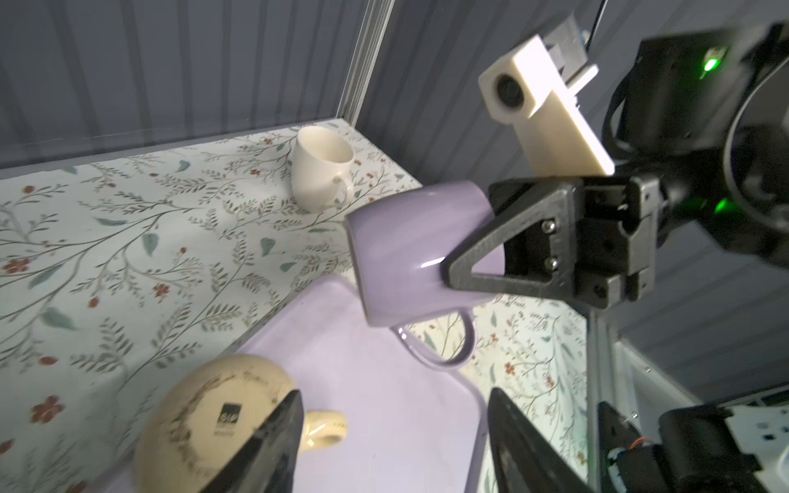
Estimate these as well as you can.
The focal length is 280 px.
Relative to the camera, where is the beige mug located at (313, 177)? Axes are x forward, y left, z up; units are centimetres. (37.9, 11.1, 8.9)
